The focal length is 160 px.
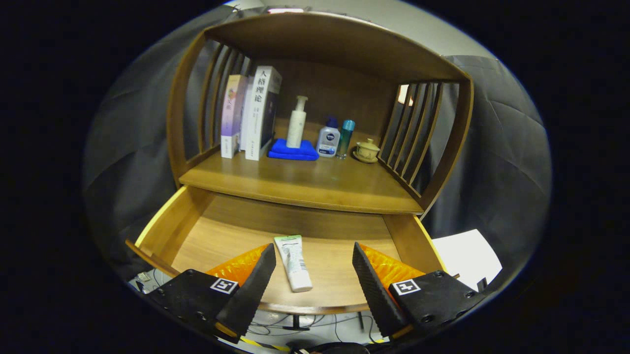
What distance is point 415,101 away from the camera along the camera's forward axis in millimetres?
347

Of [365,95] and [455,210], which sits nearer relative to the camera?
[365,95]

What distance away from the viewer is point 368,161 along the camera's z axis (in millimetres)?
499

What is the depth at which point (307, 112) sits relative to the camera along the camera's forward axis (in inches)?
19.61

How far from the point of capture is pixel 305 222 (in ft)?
1.235

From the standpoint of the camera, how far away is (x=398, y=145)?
0.448 metres

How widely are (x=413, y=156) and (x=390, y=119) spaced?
0.702 feet

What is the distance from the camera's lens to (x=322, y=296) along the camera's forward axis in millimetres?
212

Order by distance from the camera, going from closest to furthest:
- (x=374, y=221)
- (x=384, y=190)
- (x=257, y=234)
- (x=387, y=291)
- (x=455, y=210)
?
(x=387, y=291)
(x=257, y=234)
(x=384, y=190)
(x=374, y=221)
(x=455, y=210)

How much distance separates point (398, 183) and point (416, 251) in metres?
0.222

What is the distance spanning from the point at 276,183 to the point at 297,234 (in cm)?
13.8

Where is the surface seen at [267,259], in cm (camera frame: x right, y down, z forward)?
(-4.3, 7.3, 11.7)

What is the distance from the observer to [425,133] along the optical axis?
340 mm

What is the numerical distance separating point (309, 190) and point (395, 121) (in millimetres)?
421

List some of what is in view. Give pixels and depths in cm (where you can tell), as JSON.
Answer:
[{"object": "lidded cup", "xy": [367, 150], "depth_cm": 48.0}, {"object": "pump bottle", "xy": [297, 123], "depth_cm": 42.3}, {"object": "blue cloth", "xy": [293, 150], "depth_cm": 41.5}, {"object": "countertop stand books", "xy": [256, 113], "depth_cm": 31.1}, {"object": "white sheet", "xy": [467, 255]}, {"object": "wooden drawer", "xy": [162, 231]}]

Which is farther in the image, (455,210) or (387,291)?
(455,210)

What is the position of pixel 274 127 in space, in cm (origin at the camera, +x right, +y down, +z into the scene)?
(-15.4, -22.6, 51.7)

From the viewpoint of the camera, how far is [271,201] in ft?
0.870
